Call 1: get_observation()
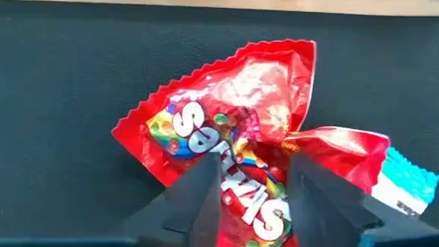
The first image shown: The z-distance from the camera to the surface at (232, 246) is 100 mm.
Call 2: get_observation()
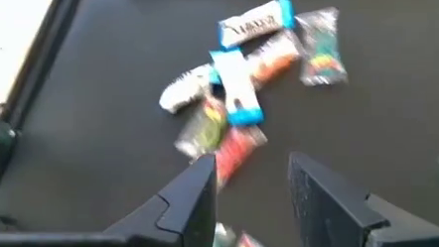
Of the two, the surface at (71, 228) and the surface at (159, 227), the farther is the surface at (71, 228).
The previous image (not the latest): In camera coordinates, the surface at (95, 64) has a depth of 108 mm.
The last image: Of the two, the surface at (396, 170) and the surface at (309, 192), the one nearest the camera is the surface at (309, 192).
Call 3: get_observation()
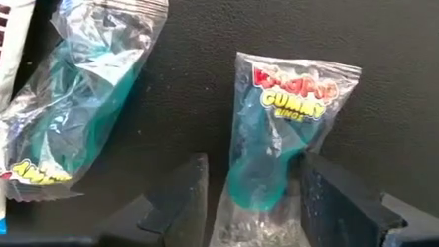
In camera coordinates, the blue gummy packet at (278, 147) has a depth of 97 mm.
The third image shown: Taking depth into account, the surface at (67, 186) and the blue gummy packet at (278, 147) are 66 mm apart.
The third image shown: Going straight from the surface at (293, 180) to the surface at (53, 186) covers 74 mm.
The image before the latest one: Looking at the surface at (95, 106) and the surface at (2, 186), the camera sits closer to the surface at (95, 106).
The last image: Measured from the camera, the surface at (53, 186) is 97 mm away.
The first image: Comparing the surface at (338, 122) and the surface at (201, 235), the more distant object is the surface at (338, 122).
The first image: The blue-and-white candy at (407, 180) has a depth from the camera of 104 mm.
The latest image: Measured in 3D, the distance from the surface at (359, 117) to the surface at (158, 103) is 65 mm.
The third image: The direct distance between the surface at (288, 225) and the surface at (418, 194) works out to 47 mm.
